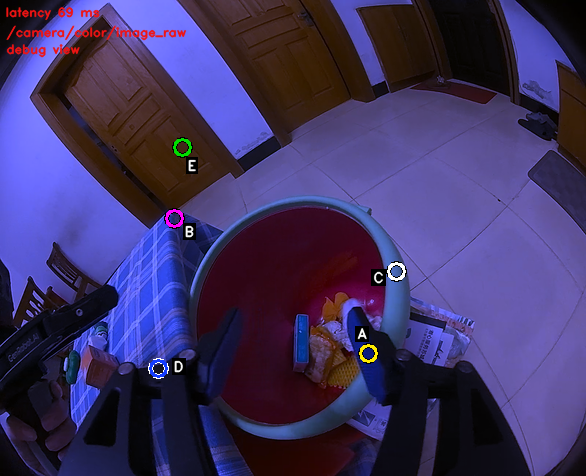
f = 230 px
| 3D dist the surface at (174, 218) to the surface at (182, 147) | 1.622 meters |
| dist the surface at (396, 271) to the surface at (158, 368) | 0.144 meters |
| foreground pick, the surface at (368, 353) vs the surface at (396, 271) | The surface at (368, 353) |
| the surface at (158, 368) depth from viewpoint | 0.066 meters |
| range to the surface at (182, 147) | 1.593 meters |
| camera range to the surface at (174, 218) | 0.400 meters |
